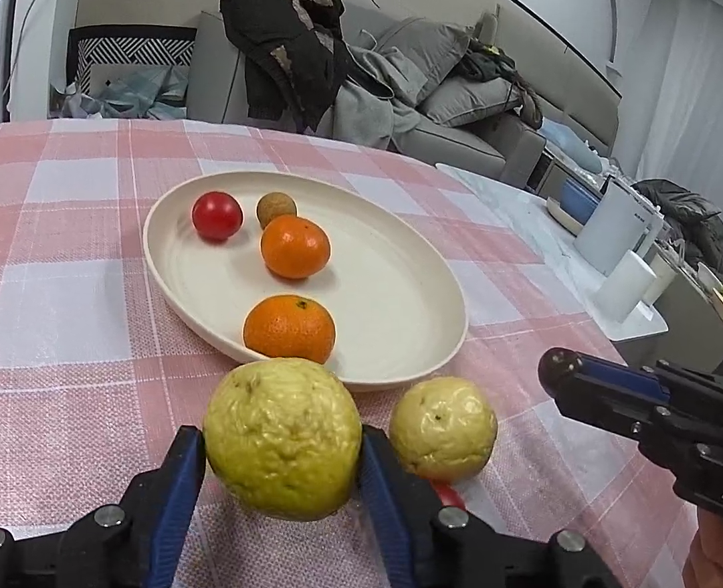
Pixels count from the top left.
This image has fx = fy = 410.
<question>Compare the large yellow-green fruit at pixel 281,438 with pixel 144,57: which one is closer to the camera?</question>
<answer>large yellow-green fruit at pixel 281,438</answer>
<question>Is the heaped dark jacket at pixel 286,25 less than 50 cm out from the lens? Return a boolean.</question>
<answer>False</answer>
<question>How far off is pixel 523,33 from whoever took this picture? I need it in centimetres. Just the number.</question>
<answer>186.9</answer>
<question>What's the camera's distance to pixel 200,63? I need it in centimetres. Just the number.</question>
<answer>125.6</answer>
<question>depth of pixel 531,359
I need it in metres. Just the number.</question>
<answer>0.294</answer>
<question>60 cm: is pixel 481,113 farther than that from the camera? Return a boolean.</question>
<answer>True</answer>
